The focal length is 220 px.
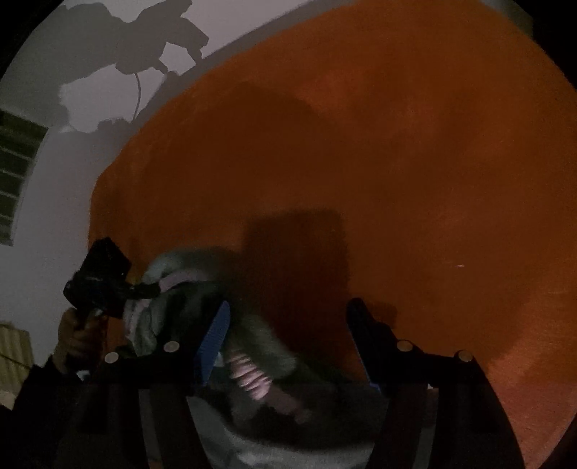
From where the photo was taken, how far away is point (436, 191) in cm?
15.4

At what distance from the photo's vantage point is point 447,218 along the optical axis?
0.15 meters

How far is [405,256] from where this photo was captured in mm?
161

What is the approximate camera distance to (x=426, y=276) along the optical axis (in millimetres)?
150

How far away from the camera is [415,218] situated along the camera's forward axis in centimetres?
16.1

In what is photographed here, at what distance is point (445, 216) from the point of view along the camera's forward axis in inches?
5.81

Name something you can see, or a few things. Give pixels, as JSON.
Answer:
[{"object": "garment", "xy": [260, 346]}, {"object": "pink ribbed band", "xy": [252, 375]}]
